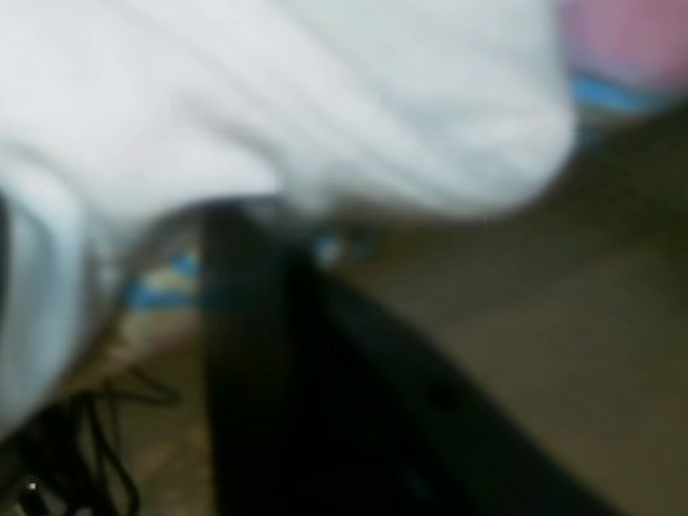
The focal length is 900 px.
How far does the camera sit from the point at <459, 462>? No need to be exact. Answer: roughly 7 cm
Depth estimate for the point at <569, 63>, please. No need to be exact. Answer: roughly 12 cm
What's the as-the-crow-flies distance from the point at <326, 82> to the point at <459, 462>? No need to be exact. Answer: roughly 5 cm
